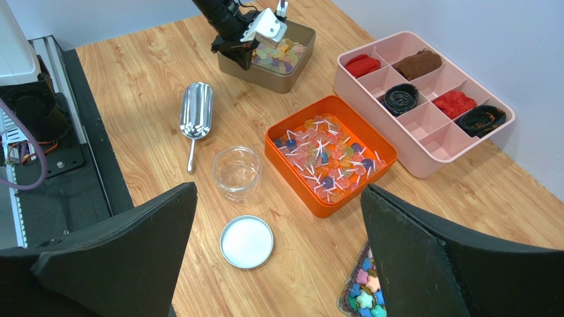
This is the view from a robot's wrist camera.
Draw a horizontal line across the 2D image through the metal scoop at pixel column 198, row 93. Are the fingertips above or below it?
below
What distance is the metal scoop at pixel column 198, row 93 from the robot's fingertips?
445 mm
